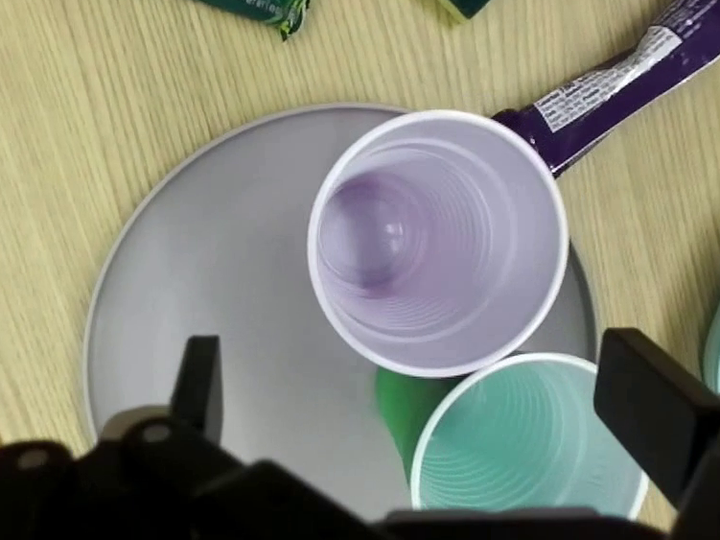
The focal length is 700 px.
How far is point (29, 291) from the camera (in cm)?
35.5
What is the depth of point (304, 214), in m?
0.356
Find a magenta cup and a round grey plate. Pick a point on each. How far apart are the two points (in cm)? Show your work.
Magenta cup: at (436, 234), depth ≈ 34.4 cm
Round grey plate: at (206, 266), depth ≈ 35.6 cm
Gap across the image ≈ 11.5 cm
Depth gap = 35.6 - 34.4 = 1.2 cm
Straight-line distance = √(gap across the image² + depth gap²) = √(11.5² + 1.2²) = 11.6 cm
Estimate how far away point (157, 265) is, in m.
0.351
